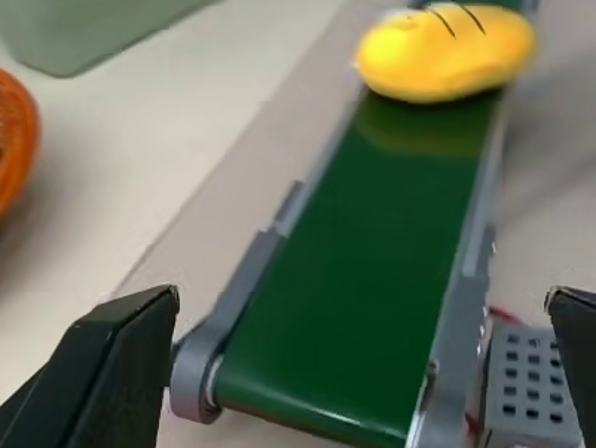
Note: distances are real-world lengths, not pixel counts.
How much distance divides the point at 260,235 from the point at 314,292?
1.79 inches

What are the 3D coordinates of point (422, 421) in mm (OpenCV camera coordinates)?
(43, 68, 195)

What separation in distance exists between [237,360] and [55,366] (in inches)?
6.33

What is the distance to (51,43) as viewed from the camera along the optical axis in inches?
20.09

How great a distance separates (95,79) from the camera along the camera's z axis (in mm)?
539

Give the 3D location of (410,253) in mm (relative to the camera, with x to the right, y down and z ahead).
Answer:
(51, 14, 261)

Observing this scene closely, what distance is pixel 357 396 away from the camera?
21.0 centimetres

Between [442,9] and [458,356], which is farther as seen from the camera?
[442,9]

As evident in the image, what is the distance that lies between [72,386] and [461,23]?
0.325 meters

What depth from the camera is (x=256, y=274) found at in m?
0.260

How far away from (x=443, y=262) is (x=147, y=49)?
1.402ft

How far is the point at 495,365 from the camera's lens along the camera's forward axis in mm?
251

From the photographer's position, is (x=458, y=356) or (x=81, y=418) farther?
(x=458, y=356)

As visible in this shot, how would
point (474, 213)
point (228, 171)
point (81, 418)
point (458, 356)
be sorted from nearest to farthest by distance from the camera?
point (81, 418) → point (458, 356) → point (474, 213) → point (228, 171)

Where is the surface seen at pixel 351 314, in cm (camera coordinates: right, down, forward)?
(2.2, 3.7, 23.8)

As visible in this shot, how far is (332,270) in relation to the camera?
0.257 metres

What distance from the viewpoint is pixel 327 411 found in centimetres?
20.8

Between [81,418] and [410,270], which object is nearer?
[81,418]

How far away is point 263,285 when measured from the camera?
0.255 meters

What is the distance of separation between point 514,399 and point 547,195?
0.178 m

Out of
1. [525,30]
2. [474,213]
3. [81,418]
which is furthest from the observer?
[525,30]

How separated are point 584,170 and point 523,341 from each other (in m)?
0.183

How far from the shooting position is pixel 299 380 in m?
0.217
